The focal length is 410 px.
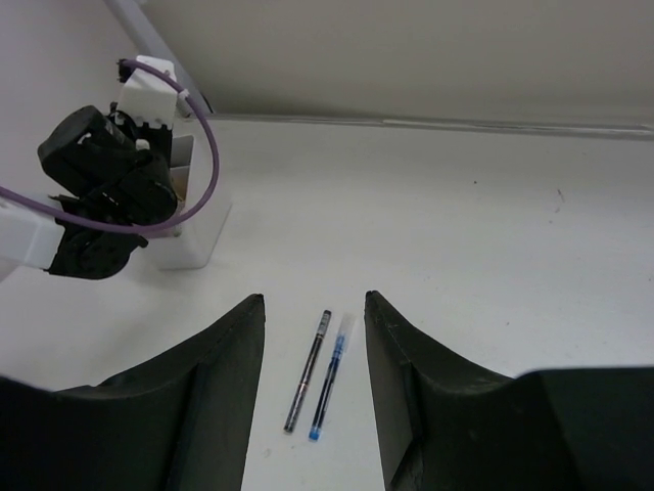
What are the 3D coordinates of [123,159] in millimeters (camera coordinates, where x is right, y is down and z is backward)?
(-196, -85, -382)

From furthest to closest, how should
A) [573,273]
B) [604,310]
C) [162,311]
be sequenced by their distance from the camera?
[162,311]
[573,273]
[604,310]

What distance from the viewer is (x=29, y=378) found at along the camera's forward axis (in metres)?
0.548

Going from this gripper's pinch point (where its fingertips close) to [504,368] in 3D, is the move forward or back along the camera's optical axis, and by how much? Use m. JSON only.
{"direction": "forward", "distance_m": 0.243}

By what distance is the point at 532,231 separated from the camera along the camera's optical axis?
487 millimetres

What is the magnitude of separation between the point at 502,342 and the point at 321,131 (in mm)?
503

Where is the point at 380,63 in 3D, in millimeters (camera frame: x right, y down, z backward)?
(87, -309, -674)

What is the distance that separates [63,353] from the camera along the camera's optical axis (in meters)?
0.562

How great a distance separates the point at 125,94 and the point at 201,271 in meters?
0.264

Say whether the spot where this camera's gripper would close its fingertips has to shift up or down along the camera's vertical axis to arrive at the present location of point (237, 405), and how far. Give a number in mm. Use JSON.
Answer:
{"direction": "down", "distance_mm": 23}

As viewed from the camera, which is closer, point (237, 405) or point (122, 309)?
point (237, 405)

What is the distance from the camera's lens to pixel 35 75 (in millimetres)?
727

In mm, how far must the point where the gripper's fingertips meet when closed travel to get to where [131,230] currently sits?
316

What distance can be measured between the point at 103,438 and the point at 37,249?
39.0 centimetres

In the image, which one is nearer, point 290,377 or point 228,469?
point 228,469

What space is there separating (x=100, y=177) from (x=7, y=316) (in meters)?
0.442

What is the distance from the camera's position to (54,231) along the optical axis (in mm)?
365

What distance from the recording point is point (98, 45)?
0.811 metres

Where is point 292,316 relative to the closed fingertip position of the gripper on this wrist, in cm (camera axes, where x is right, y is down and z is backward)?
(-4.0, 6.5, -35.1)

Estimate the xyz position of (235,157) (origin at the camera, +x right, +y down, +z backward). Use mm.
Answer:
(-179, -175, -774)

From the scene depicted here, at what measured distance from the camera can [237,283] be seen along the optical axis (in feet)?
1.839

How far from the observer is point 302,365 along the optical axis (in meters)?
0.453

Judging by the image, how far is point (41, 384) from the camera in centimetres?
53.7

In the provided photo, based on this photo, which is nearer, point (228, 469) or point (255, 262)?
point (228, 469)

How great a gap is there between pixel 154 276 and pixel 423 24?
54.9cm

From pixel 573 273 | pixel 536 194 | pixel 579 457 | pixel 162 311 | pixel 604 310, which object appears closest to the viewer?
pixel 579 457

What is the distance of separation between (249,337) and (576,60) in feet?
2.000
